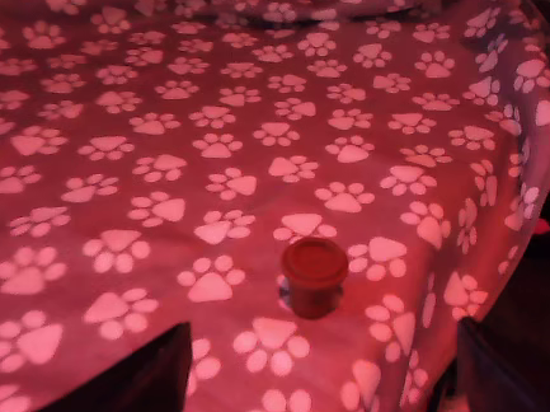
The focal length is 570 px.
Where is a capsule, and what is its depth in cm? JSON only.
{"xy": [314, 275], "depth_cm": 24.9}
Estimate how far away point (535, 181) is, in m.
0.357
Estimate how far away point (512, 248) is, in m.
0.351
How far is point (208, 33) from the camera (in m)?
0.530
